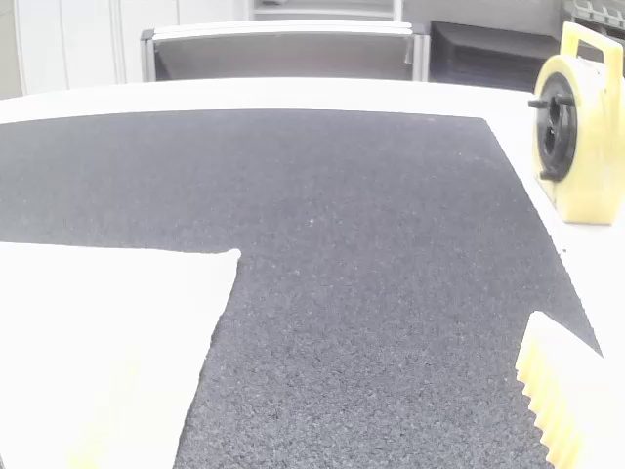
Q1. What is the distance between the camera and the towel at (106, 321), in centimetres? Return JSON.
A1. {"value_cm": 40.3}

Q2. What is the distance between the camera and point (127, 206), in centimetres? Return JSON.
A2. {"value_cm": 57.2}

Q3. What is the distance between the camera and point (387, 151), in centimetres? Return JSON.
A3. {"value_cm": 70.2}

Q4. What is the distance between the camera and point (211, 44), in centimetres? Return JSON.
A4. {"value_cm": 137.5}

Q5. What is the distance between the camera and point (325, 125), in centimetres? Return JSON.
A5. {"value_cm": 78.8}

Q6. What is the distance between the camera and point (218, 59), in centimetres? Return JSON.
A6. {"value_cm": 141.0}

